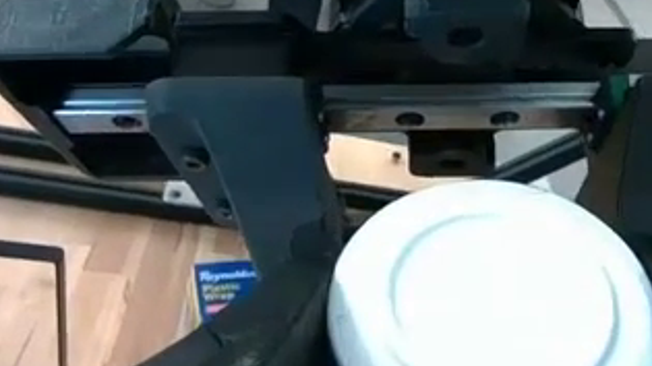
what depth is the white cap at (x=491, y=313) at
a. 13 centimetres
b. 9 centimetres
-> b
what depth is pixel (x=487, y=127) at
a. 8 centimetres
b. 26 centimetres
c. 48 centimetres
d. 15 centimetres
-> d
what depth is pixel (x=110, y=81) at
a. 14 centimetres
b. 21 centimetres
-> a
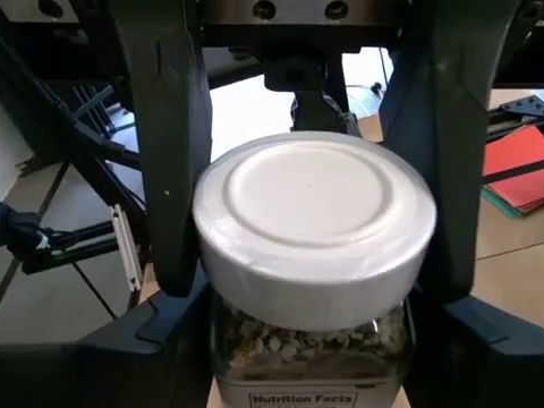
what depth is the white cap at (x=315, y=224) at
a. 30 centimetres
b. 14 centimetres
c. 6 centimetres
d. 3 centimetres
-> c
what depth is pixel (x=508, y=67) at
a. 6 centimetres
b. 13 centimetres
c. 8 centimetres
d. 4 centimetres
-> b
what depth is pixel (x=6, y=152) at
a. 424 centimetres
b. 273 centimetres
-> b
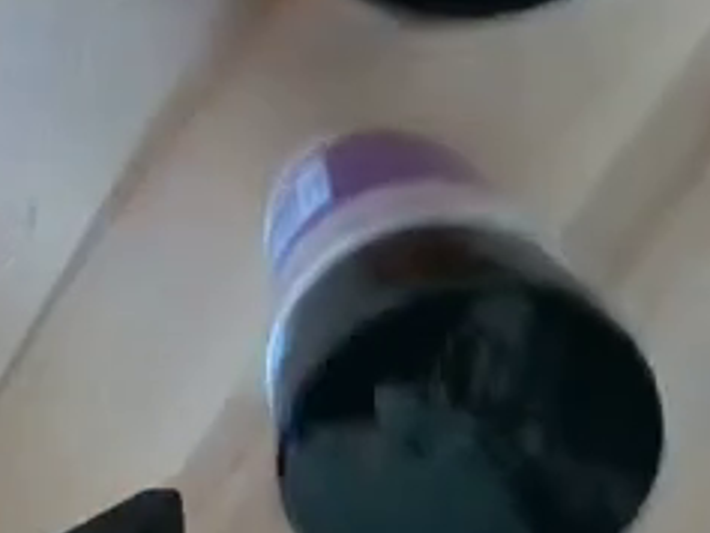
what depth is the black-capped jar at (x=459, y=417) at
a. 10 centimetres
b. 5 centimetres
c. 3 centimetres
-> a
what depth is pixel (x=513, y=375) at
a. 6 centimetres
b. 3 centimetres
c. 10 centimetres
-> c
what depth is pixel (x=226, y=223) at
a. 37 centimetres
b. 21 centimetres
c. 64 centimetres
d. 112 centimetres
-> b
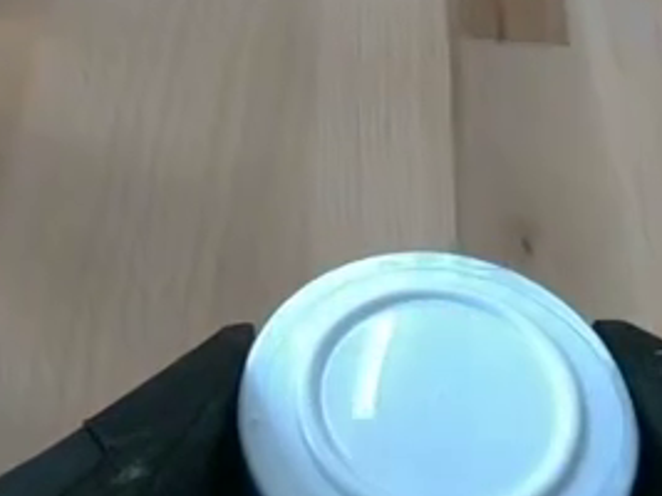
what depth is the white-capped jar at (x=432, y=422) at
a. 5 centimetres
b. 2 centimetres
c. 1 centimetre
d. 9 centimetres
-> d
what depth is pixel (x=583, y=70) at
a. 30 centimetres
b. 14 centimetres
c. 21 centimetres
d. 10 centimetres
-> a
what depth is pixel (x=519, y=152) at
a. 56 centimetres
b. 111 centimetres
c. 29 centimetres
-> c
